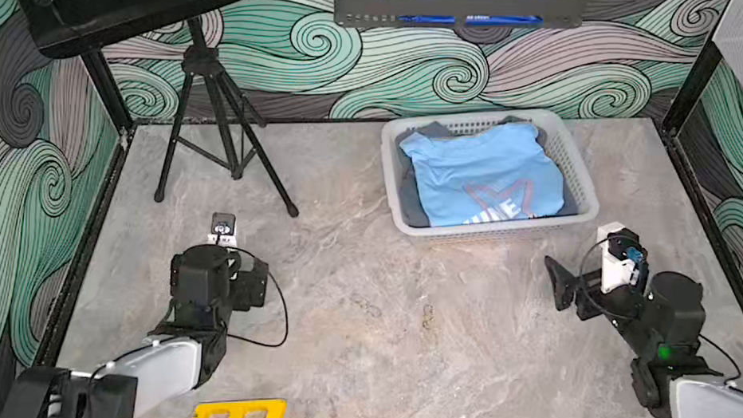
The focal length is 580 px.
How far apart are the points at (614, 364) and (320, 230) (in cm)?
53.7
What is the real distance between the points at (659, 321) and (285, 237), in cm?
62.3
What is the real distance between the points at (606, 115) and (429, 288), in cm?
59.2
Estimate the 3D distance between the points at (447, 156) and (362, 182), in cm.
18.1
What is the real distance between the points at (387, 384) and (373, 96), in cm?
59.6
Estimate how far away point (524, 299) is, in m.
0.972
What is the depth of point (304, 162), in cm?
117.1
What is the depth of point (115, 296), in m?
0.972
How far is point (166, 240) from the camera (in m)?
1.047
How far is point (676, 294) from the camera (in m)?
0.678
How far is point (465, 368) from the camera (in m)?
0.897
